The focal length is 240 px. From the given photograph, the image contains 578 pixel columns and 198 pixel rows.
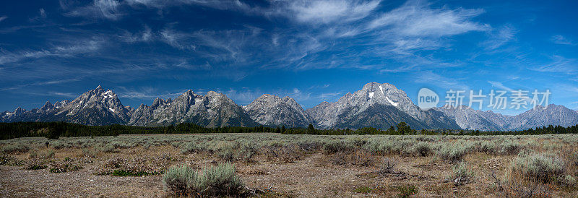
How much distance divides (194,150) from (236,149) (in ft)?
16.5

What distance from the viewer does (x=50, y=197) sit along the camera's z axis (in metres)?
8.27

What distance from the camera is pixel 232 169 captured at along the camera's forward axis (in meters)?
8.48

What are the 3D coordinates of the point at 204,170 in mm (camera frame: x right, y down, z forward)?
(-2882, 2437, 8133)

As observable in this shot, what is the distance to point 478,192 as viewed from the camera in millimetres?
8023

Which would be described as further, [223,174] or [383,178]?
[383,178]

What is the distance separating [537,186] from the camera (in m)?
7.45

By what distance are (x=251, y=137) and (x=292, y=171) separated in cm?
3428

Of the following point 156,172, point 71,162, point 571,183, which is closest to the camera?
point 571,183

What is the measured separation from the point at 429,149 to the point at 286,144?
1371 centimetres

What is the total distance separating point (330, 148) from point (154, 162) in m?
14.3

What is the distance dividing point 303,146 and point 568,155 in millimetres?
18276

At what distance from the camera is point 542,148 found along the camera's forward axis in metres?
15.8

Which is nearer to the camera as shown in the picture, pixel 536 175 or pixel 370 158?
pixel 536 175

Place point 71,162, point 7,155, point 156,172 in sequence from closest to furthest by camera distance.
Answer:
point 156,172 → point 71,162 → point 7,155

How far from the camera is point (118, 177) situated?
1211 cm

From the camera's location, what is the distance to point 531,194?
662 centimetres

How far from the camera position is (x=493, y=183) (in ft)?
27.2

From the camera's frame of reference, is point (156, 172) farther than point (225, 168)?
Yes

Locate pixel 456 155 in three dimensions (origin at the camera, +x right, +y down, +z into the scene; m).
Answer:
(10.29, 3.43, 14.55)

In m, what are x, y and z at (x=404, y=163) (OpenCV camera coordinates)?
(7.46, 4.16, 15.27)

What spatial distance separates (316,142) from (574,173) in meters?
19.7

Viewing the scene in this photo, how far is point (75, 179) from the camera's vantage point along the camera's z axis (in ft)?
37.6
